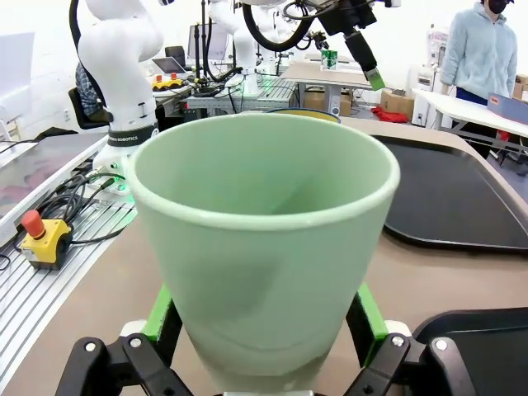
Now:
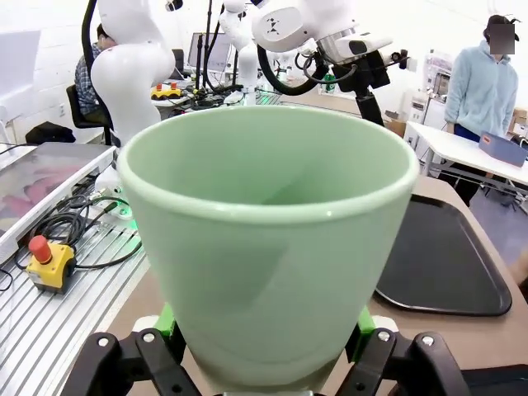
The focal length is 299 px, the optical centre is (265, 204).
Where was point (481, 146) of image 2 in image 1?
[490, 108]
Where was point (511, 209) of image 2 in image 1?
[526, 178]
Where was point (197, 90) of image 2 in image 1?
[198, 79]
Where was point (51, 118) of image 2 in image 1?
[57, 123]
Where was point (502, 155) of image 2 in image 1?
[511, 115]
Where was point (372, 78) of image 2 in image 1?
[357, 18]
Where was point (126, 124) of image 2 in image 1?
[118, 98]
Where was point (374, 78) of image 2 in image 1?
[360, 18]
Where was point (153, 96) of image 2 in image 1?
[154, 87]
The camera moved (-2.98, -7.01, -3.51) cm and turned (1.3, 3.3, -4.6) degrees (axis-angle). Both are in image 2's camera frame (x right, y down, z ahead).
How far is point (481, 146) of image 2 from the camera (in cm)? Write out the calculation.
Same point in image 1: (490, 108)
Lens distortion: too large to triangulate
Depth by eye ~ 128.8 cm
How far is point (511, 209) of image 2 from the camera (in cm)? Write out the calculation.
Same point in image 1: (526, 178)
Lens distortion: too large to triangulate
Depth by eye ~ 286.3 cm
